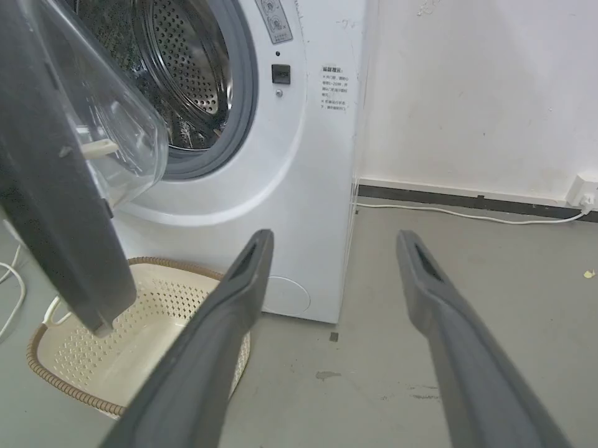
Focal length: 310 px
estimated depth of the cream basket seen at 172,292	25 in.
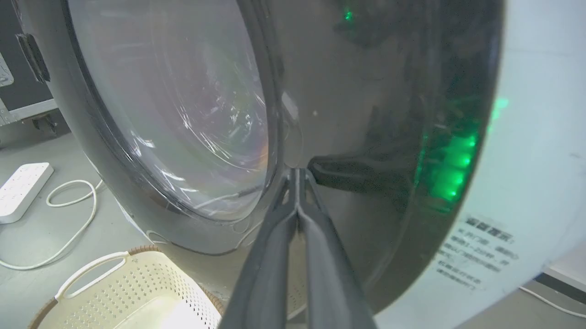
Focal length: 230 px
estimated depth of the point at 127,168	12 in.
